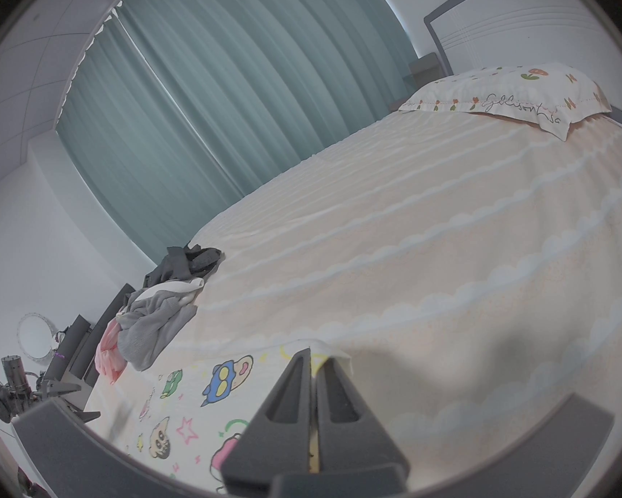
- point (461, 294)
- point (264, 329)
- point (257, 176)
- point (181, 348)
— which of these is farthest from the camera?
point (257, 176)

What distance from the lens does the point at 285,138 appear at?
3.968 feet

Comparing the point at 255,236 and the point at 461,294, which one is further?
the point at 255,236

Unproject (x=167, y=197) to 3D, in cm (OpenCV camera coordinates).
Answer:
(-135.8, -49.2, 146.8)

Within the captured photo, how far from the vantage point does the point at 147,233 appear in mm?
1707

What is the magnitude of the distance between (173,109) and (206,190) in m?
0.737

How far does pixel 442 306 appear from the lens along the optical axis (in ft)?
0.384

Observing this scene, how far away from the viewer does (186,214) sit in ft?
5.161

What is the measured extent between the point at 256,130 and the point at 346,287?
139.4 centimetres

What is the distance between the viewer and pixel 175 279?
0.374 m

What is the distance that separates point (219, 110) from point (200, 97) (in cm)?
19.0

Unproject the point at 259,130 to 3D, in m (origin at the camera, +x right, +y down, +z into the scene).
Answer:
(-0.363, -0.845, 1.175)

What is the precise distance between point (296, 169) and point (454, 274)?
915 mm

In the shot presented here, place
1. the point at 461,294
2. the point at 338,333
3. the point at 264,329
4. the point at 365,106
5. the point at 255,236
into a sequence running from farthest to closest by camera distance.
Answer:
the point at 365,106 → the point at 255,236 → the point at 264,329 → the point at 338,333 → the point at 461,294

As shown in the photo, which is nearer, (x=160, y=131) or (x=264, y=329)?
(x=264, y=329)

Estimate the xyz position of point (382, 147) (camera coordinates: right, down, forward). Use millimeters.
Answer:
(196, -279, 462)

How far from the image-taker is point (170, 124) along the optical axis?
43.19 inches

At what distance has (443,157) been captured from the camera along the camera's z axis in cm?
26.0

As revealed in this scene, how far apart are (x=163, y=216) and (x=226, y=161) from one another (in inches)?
37.26

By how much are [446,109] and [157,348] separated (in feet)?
3.270

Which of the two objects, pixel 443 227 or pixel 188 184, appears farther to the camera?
pixel 188 184

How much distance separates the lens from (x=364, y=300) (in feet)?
0.523

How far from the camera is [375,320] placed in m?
0.139
